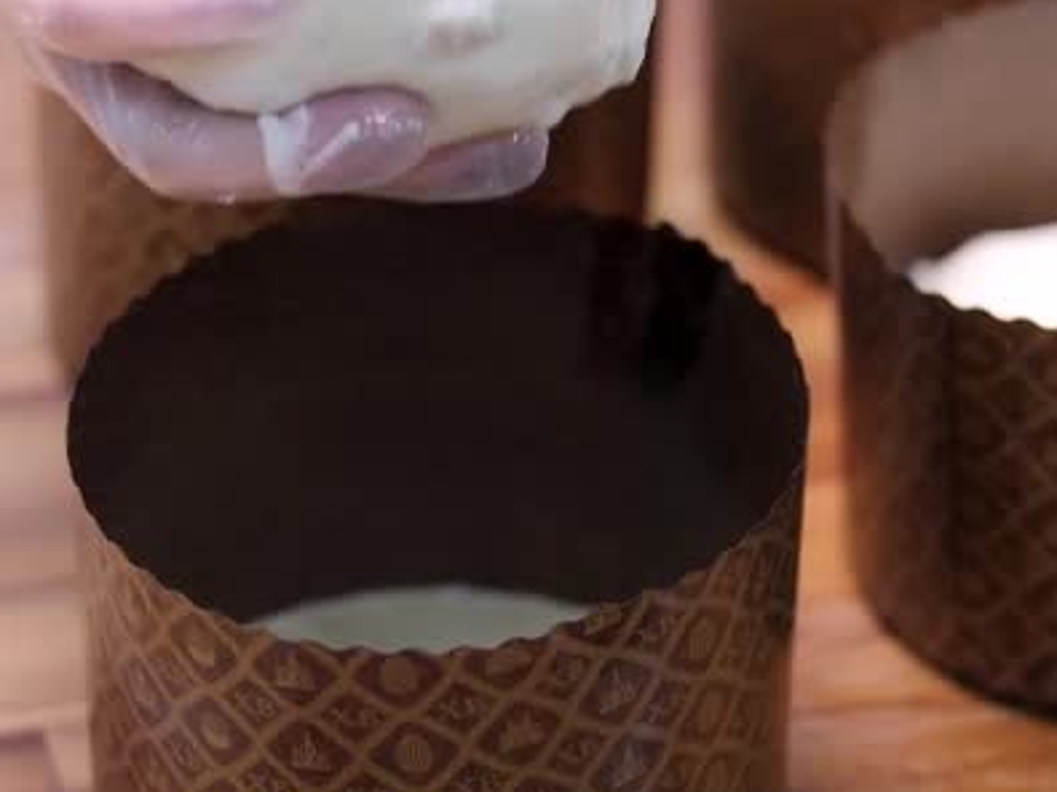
1. Compute the depth of the pale yellow dough @ column 424, row 619 in camera coordinates. Answer in inches. Return JSON.
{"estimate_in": 33.1}
2. The brown paper baking mold @ column 172, row 234 — real length? Answer in inches. Return JSON.
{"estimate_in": 5.2}
3. Along the viewing direction, how far away is the brown paper baking mold @ column 172, row 234? Answer in inches. Return JSON.
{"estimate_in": 34.0}
